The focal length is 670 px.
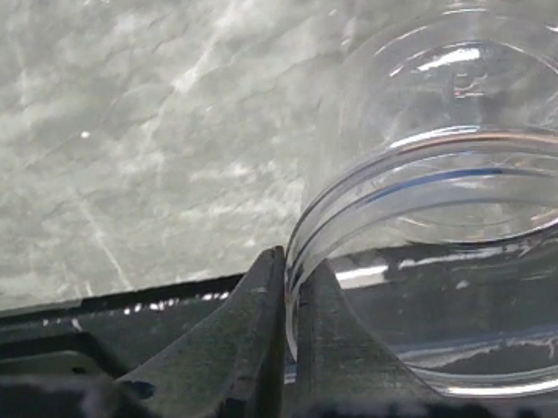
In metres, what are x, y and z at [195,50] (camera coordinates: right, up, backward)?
(-0.025, 0.047, -0.200)

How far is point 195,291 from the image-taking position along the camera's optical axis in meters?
0.285

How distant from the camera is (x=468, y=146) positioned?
0.122 m

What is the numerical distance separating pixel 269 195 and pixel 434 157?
124 mm

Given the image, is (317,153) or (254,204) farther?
(254,204)

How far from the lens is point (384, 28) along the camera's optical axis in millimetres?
192

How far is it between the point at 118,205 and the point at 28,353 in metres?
0.104

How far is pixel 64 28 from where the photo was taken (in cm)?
19.7

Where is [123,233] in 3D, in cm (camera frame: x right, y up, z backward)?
(-5.9, -0.9, -26.1)

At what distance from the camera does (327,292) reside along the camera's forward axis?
11.3 cm

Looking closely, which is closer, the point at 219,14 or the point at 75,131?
the point at 219,14

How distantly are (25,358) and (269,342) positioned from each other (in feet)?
0.811

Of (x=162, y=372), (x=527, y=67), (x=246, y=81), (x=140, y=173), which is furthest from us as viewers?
(x=140, y=173)

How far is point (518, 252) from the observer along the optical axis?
238 mm

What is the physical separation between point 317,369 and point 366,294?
17.9 centimetres

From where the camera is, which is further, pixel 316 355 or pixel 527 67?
pixel 527 67

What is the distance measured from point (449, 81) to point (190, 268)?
134 mm

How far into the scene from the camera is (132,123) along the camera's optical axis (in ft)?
0.728

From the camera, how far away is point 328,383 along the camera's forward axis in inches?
3.10

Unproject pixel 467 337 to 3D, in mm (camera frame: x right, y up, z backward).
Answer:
(76, -52, -266)

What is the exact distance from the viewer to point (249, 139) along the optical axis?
0.224m

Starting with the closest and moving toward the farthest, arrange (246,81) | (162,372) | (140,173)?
(162,372) < (246,81) < (140,173)

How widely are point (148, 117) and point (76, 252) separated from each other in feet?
0.255
